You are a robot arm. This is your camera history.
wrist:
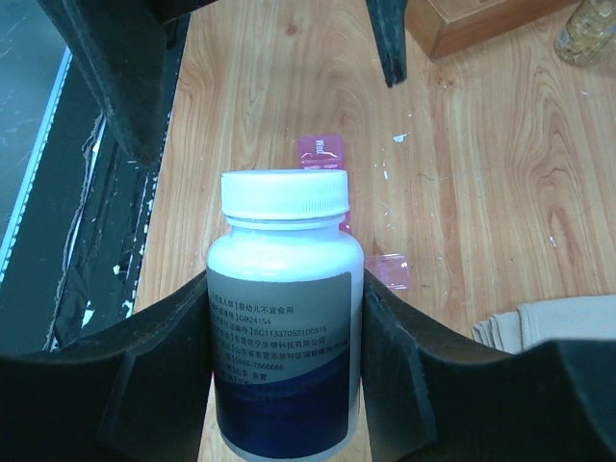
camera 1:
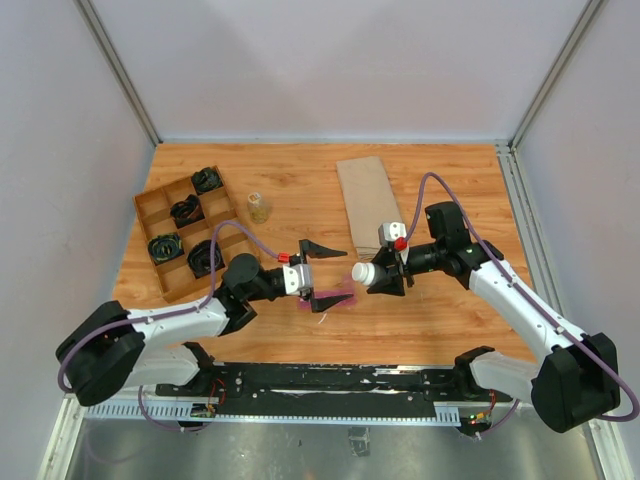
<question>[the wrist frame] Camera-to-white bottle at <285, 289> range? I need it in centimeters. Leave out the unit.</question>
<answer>9.9</answer>
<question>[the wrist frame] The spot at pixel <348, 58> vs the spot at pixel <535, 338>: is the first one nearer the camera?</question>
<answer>no</answer>
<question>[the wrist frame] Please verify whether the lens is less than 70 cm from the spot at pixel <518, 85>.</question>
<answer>yes</answer>
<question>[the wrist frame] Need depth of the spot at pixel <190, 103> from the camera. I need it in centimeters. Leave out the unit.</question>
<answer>37.5</answer>
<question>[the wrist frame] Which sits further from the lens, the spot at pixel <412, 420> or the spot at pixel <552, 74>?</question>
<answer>spot at pixel <552, 74></answer>
